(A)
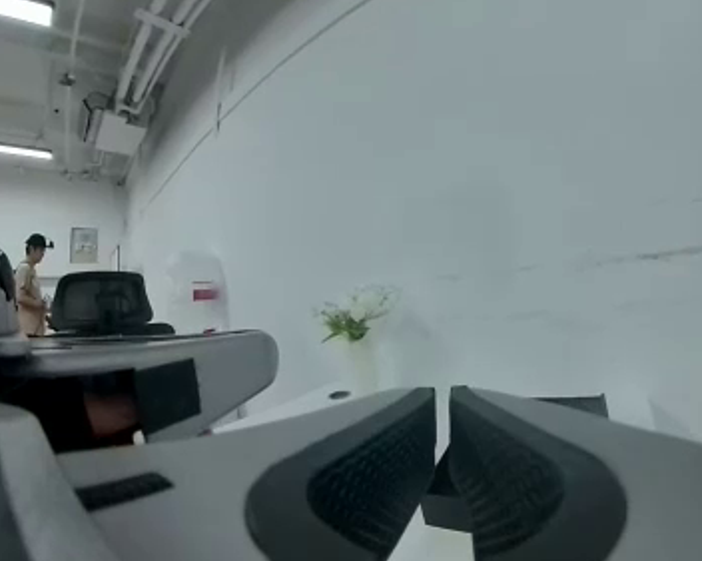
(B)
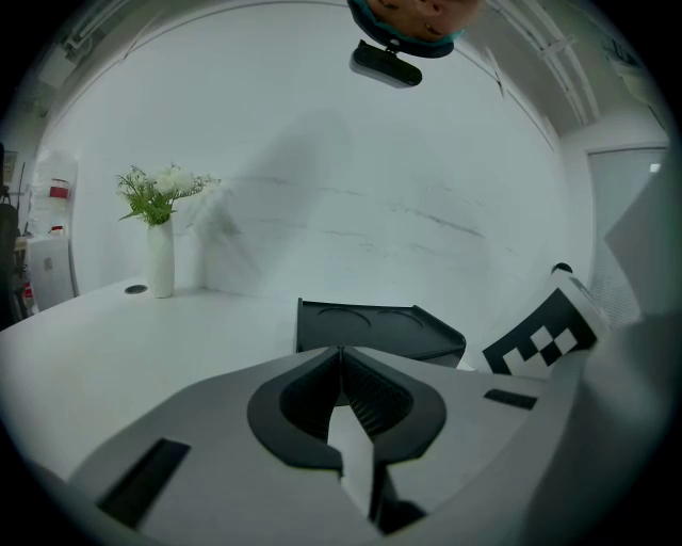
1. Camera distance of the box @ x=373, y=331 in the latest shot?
8.1 inches.
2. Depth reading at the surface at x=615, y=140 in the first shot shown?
15.3 inches.
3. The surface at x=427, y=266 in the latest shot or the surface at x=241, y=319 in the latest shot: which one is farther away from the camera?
The surface at x=427, y=266 in the latest shot.
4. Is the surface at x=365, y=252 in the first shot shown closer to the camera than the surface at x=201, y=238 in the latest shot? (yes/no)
No.
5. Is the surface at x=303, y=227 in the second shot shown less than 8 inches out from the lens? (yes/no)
No.
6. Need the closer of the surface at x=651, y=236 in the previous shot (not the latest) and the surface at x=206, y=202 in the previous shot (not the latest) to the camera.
The surface at x=651, y=236 in the previous shot (not the latest).
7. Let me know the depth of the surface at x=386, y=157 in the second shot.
13.7 inches.
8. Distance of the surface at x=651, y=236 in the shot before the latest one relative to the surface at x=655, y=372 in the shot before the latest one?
10.3 inches.
